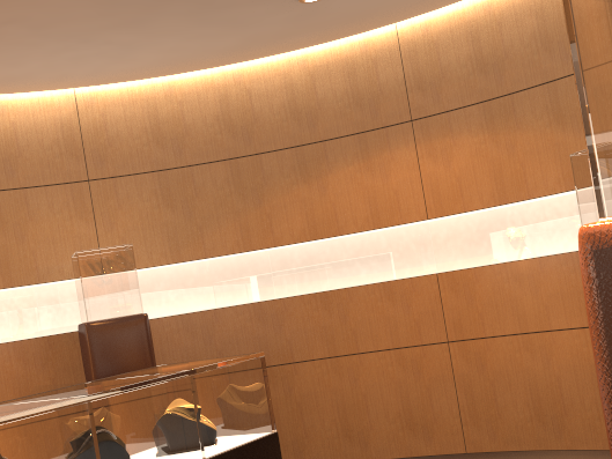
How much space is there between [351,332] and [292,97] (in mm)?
1882

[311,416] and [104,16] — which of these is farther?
[311,416]

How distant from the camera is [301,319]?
315 inches

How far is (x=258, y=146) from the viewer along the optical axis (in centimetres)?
810

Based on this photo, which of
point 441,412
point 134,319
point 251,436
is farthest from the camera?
point 441,412

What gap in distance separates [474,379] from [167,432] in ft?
13.1

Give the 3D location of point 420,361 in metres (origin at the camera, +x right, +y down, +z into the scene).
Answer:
(0.86, 0.99, 7.72)

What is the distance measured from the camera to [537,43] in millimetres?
7084

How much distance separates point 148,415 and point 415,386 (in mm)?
4133

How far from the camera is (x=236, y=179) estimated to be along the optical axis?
8.11 meters

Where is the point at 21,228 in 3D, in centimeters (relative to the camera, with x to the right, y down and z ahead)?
(-217, -1, 774)

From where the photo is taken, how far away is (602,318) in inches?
57.0

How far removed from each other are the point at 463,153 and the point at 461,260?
2.56 ft

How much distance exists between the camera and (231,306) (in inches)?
317

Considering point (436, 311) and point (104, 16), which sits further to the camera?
point (436, 311)

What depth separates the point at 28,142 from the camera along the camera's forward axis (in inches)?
309

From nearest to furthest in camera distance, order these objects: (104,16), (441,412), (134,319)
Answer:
(104,16) < (134,319) < (441,412)

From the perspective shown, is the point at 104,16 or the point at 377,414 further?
the point at 377,414

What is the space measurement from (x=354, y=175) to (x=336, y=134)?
35cm

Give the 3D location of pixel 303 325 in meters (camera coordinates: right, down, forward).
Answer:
(-0.02, 0.75, 8.00)

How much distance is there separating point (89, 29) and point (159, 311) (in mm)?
2464

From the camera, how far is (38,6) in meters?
5.82

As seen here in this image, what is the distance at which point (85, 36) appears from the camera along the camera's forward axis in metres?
6.58
